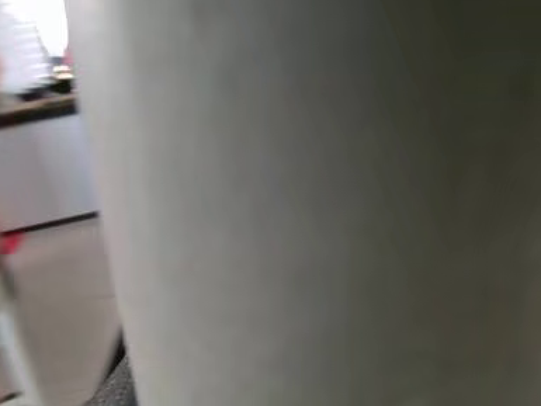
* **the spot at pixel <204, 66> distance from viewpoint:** 4.9 centimeters.
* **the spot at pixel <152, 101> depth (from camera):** 5.4 centimeters.
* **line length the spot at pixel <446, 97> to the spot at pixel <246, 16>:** 1.7 centimeters.
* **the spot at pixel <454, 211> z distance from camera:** 4.7 centimeters.
